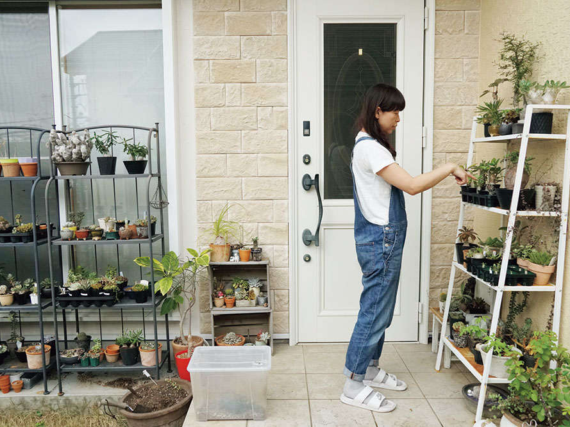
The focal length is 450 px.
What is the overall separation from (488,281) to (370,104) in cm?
106

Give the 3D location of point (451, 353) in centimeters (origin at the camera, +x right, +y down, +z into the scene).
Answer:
(105, 89, 285)

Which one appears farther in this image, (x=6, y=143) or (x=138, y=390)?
(x=6, y=143)

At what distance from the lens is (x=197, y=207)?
309 cm

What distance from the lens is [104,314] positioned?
3.13 metres

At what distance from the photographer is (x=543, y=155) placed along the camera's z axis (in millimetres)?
2335

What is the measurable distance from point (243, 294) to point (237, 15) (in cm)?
186

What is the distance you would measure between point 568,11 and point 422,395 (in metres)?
2.06

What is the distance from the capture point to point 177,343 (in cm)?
292

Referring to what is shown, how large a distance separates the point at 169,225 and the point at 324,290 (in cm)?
116

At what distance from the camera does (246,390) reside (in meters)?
2.23

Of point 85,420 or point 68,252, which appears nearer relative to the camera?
point 85,420

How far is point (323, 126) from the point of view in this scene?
10.0 feet

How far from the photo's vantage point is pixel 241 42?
2992mm

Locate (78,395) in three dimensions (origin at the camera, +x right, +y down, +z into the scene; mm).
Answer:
(-1237, 1095, 2669)

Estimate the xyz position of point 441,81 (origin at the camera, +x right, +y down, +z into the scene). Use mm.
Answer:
(1049, -886, 3023)

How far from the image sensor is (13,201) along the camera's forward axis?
10.1 ft

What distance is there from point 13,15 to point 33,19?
14cm

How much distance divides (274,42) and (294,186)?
0.97 m

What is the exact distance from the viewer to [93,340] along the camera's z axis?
2905mm

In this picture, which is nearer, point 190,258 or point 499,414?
point 499,414
